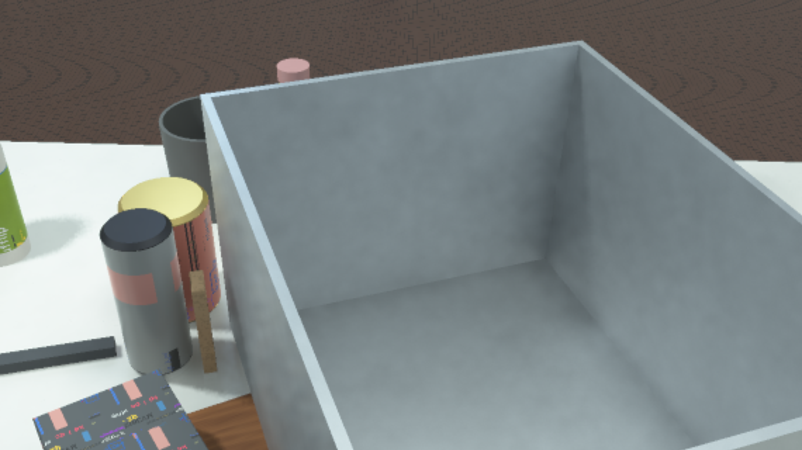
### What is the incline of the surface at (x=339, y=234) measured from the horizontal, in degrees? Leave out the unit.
90

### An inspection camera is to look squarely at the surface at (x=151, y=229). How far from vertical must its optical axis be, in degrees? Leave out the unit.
2

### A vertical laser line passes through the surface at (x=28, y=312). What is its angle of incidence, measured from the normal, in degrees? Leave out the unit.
0

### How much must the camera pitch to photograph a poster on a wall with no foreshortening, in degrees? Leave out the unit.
35

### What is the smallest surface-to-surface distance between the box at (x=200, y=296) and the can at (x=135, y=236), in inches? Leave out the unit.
0.3

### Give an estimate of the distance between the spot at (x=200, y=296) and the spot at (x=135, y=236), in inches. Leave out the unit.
2.6

